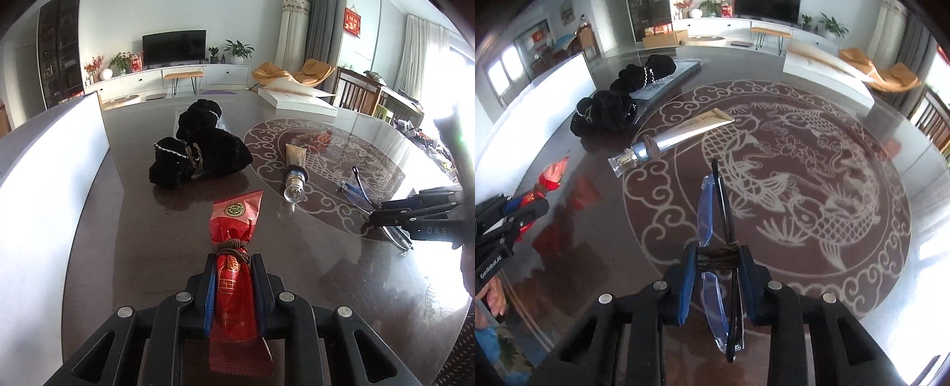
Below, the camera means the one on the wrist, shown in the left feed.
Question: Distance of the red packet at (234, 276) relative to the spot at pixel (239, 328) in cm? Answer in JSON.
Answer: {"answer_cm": 2.8}

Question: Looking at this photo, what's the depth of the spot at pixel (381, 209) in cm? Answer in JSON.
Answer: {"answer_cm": 19.9}

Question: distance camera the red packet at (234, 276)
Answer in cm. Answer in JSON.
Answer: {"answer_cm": 9.6}

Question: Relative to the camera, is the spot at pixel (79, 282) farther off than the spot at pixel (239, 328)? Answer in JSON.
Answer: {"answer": true}

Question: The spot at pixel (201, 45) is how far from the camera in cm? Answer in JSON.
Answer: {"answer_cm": 211.7}

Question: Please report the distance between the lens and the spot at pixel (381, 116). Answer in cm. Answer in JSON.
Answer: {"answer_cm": 167.0}

